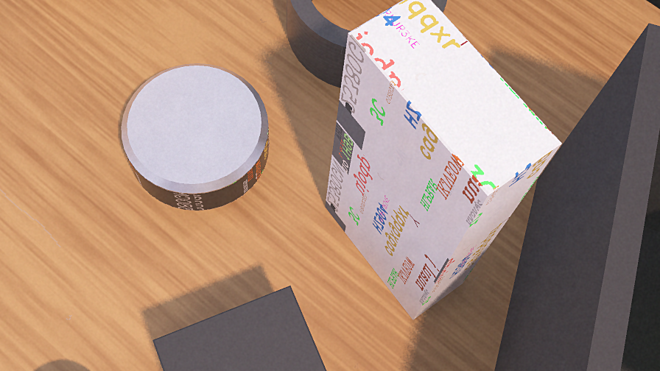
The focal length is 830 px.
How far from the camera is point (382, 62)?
0.32 meters

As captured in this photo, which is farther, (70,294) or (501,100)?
(70,294)

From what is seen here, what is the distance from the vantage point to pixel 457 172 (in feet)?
1.03

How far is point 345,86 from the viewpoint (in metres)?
0.36

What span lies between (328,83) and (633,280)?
270mm

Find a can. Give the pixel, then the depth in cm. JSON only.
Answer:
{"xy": [196, 136], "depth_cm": 47.4}

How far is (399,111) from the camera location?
1.075 feet

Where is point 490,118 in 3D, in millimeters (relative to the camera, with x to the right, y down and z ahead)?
(61, -26, 315)

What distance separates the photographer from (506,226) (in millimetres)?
501

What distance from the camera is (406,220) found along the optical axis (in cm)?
39.1

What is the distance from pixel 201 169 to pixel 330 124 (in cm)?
9.6

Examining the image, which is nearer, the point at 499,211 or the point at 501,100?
the point at 501,100

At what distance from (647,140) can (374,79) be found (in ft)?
0.37

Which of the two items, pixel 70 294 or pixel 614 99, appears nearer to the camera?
pixel 614 99

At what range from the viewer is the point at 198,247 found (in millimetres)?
485

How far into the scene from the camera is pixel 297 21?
503 mm

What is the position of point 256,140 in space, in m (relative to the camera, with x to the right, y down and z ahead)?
(-0.042, -0.026, 0.475)

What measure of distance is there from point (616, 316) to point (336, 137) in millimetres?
163

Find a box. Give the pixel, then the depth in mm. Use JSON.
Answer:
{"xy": [427, 152], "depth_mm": 326}
